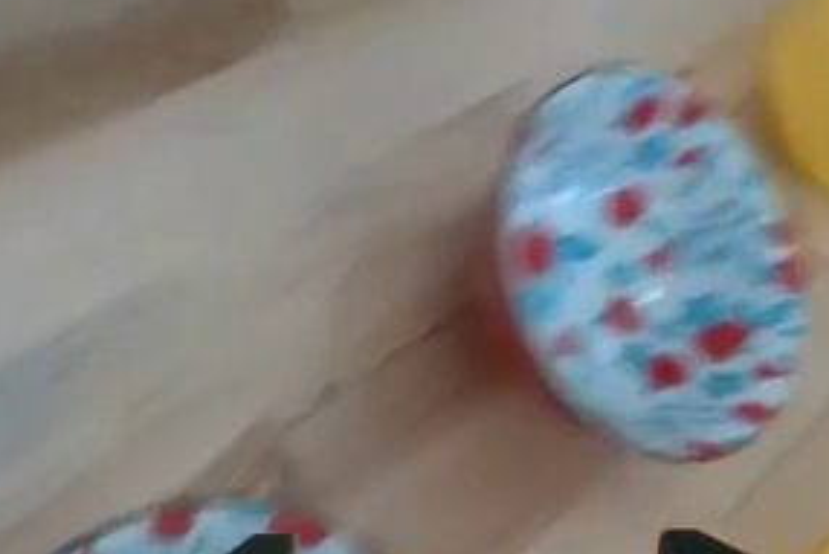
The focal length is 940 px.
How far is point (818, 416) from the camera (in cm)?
39.0
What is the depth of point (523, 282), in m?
0.253
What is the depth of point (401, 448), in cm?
28.9
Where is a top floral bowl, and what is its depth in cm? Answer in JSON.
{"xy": [647, 262], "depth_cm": 33.2}
